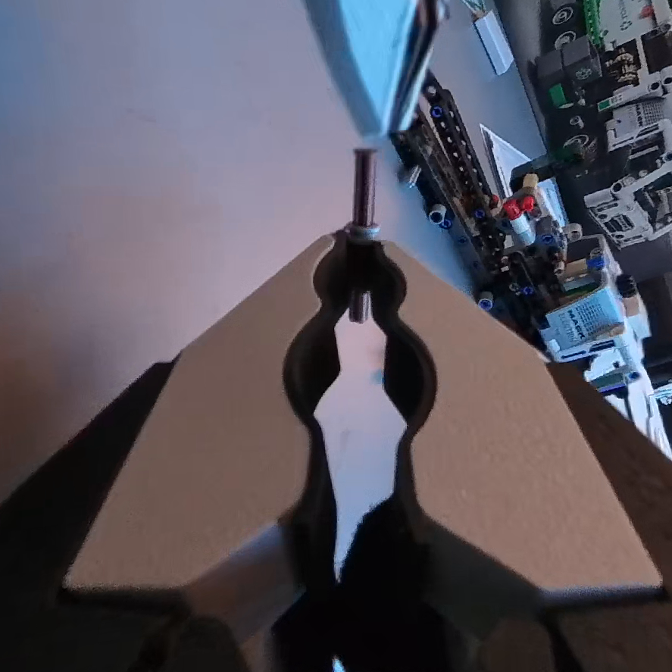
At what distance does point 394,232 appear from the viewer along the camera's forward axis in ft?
0.860

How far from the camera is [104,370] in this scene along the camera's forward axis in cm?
13.1

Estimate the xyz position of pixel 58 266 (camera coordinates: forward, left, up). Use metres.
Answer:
(0.128, 0.057, 0.015)

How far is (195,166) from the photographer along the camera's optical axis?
170mm

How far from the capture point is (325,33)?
10.4 cm

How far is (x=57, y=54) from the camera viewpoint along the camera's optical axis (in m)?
0.141

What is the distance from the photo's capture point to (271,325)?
4.12 inches

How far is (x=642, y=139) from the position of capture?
56.0 cm

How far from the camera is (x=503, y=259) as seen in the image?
327 mm

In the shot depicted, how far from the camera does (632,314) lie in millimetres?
316

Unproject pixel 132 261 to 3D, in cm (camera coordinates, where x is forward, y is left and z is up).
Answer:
(14.4, 4.7, 1.8)

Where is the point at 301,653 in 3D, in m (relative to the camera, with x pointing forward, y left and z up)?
(0.149, 0.008, -0.074)
